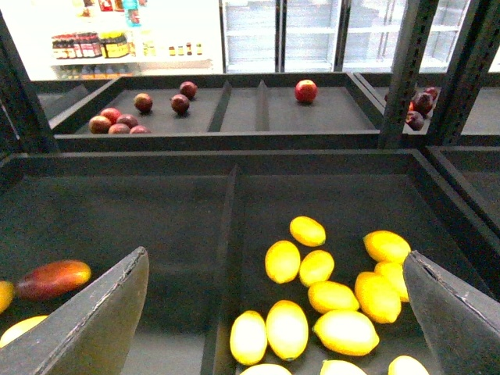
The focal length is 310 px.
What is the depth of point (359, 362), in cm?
46.6
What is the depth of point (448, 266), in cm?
62.0
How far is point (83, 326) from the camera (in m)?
0.069
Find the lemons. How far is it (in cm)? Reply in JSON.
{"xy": [287, 329], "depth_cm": 47.3}
